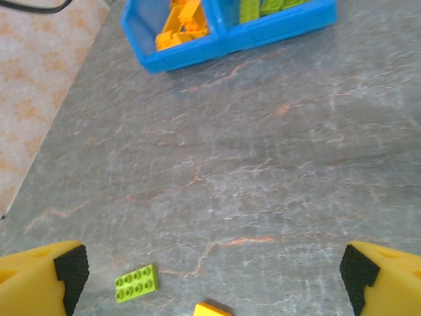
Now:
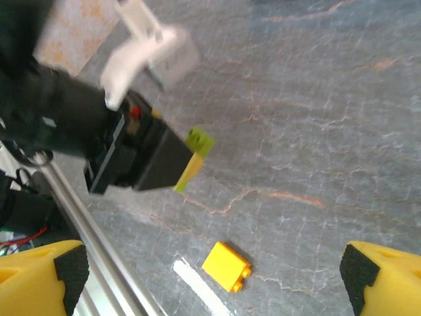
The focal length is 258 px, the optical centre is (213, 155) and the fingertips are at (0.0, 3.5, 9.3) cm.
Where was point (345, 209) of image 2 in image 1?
[291, 238]
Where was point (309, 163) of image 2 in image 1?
[252, 206]
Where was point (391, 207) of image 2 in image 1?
[323, 224]
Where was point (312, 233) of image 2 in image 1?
[272, 267]
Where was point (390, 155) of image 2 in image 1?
[309, 182]
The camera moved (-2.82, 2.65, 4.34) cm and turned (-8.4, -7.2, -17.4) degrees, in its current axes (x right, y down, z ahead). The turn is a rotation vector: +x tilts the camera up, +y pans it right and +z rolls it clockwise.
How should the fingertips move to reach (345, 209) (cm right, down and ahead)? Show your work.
In image 1: (291, 238)
Lens distortion: small
Without the rotation = (291, 238) rotated by (8.4, 7.2, 17.4) degrees = (300, 225)
Disparity in x = 300 - 345 = -45 px
Pixels from centre = 300 - 213 = 87 px
Depth = (focal length * move right - pixels from centre * move ahead) / disparity = (258 * (-2.82) - 87 * 4.34) / (-45) = (-727.56 - 377.58) / (-45) = -1105.14 / (-45) = 24.6 cm
Right of the camera: about 12.7 cm
Down from the camera: about 5.2 cm
Offset = (right, down, depth) - fingertips = (12.7, 5.2, 24.6) - (0.0, 3.5, 9.3) = (12.7, 1.7, 15.3) cm
Is that point where the fingertips would close? no
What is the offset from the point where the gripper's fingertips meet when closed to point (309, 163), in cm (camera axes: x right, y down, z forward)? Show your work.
In image 1: (252, 206)
Lens distortion: small
Without the rotation = (252, 206) rotated by (8.4, 7.2, 17.4) degrees = (273, 183)
Disparity in x = 273 - 309 = -36 px
Pixels from centre = 273 - 213 = 60 px
Depth = (focal length * move right - pixels from centre * move ahead) / disparity = (258 * (-2.82) - 60 * 4.34) / (-36) = (-727.56 - 260.4) / (-36) = -987.96 / (-36) = 27.4 cm
Right of the camera = (x - centre x) * depth / focal length = (309 - 213) * 27.4 / 258 = 10.2 cm
Down from the camera = (y - centre y) * depth / focal length = (163 - 155) * 27.4 / 258 = 0.8 cm
Offset = (right, down, depth) - fingertips = (10.2, 0.8, 27.4) - (0.0, 3.5, 9.3) = (10.2, -2.7, 18.1) cm
Is that point where the fingertips would close? no
